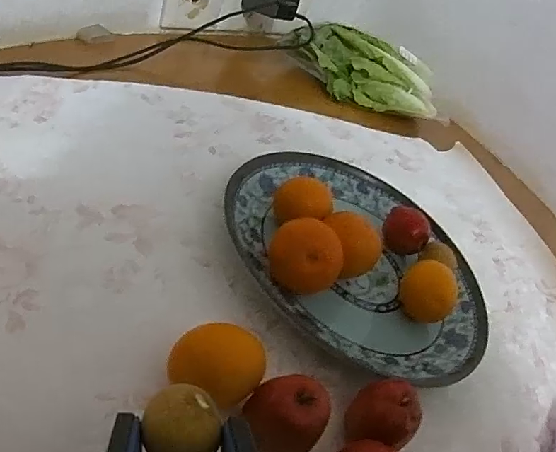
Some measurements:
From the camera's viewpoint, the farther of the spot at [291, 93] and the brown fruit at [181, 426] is the spot at [291, 93].
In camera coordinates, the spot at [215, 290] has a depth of eight inches.
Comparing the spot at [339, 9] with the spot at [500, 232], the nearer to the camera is the spot at [500, 232].
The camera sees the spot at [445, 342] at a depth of nine inches.
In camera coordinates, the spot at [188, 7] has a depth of twenty inches.
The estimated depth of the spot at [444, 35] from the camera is twenty-six inches.
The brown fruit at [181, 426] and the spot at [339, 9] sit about thirty-one inches from each other.
